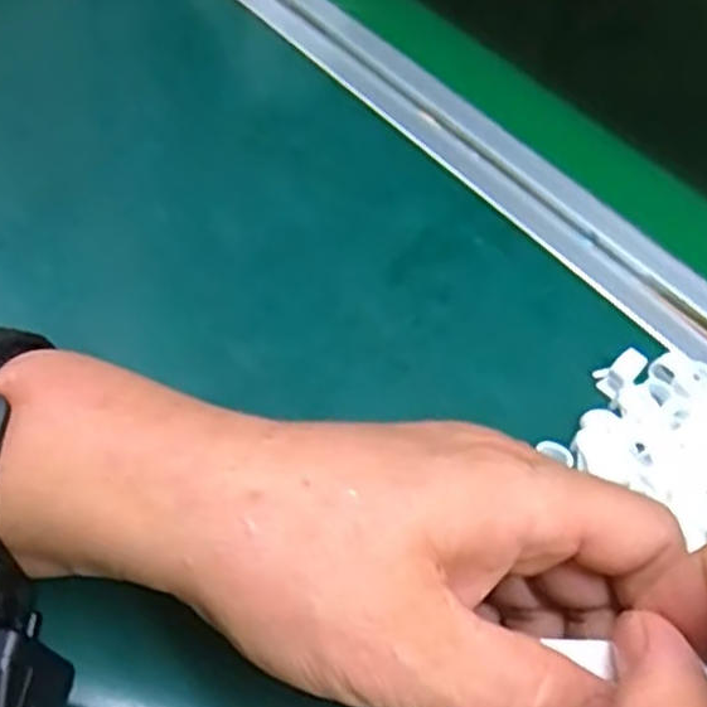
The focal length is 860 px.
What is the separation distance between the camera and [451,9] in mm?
516

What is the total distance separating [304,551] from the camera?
0.177m

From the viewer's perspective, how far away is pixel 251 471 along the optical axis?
18.7 cm

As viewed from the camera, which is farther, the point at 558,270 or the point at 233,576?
the point at 558,270

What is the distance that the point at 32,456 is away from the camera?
0.192 m

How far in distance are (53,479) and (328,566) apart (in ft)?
0.214

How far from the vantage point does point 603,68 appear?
0.551 meters

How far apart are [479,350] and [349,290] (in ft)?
0.175

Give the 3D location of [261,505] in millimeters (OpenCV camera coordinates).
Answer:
(-20, 32, 182)

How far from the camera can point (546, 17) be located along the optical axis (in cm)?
52.8

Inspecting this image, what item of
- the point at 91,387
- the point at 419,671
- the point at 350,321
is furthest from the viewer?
the point at 350,321

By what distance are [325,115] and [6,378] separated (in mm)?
228

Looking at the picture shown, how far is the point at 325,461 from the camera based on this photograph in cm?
19.0

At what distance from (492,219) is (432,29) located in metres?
0.156

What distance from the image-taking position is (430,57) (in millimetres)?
454

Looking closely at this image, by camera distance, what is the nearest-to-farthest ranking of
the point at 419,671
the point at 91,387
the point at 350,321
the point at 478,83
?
the point at 419,671
the point at 91,387
the point at 350,321
the point at 478,83

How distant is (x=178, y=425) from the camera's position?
19.5 centimetres

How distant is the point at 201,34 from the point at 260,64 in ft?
0.165

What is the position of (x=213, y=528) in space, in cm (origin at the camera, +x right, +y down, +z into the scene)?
(-2.9, 3.6, 18.1)

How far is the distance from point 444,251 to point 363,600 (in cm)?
19.3

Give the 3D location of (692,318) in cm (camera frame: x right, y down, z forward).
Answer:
(13.4, -1.4, 34.8)

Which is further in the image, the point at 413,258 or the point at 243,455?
the point at 413,258

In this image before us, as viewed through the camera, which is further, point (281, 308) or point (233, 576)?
point (281, 308)
